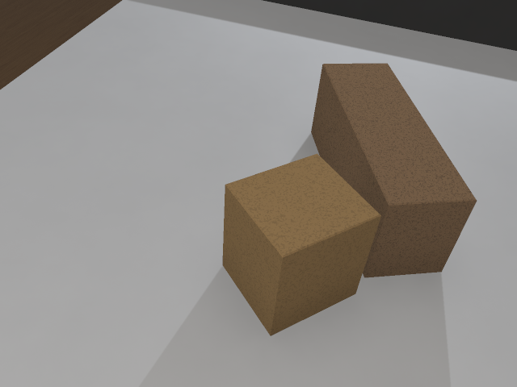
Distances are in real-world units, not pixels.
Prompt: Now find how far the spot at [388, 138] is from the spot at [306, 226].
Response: 118 mm.

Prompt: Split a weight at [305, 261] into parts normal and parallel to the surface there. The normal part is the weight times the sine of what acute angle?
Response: 0 deg.

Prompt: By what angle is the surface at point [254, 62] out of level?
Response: 0 deg.

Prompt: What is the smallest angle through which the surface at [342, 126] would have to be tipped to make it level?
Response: 90 deg.

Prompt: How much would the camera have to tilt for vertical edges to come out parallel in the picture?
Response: 43 deg.

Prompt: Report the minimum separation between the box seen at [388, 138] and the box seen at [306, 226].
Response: 15 mm.

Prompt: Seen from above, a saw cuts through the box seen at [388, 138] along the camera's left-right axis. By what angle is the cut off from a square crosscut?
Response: 12 deg.

